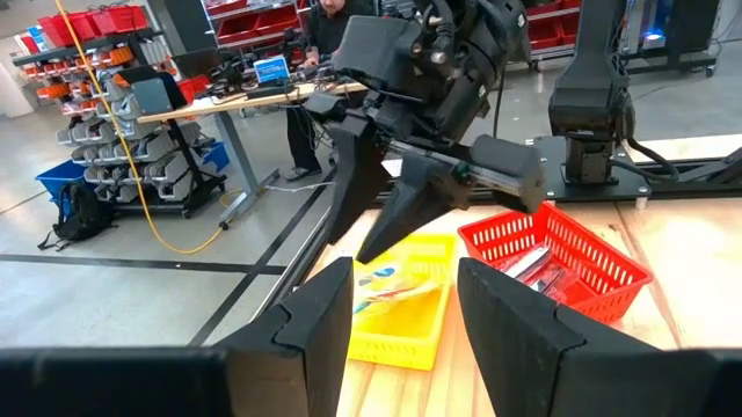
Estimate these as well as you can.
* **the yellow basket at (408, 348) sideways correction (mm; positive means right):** 18
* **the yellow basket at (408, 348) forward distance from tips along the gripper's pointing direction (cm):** 16.1
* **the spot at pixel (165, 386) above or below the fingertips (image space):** below
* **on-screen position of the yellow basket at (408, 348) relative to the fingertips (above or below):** below
